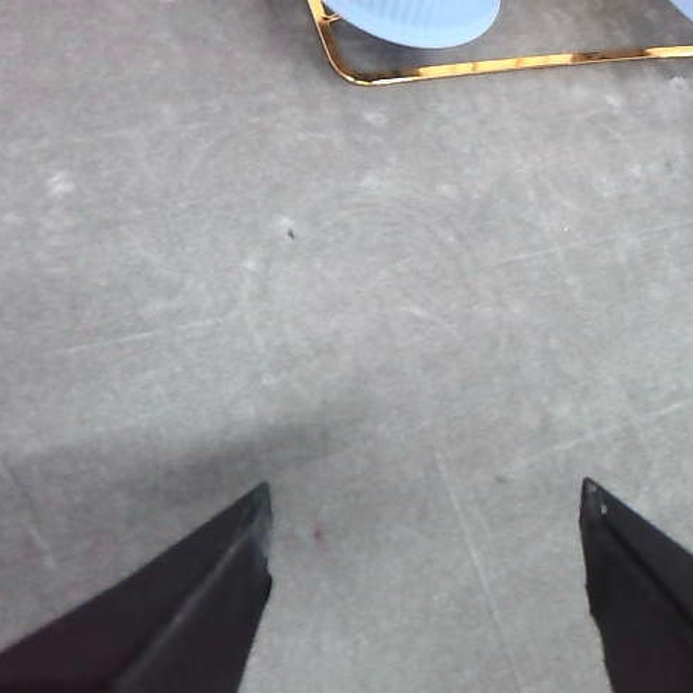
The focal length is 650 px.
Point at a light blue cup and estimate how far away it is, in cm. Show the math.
Location: (407, 22)
Edges: (351, 23), (491, 23)
Size in the image = 491 - 351 = 140 px
Actual size ≈ 5.6 cm
Distance from the camera = focal length · actual size / size in the image = 650 · 5.6 / 140 = 26.0 cm
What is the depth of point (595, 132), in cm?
31.9
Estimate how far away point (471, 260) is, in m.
0.273
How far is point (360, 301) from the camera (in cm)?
25.2
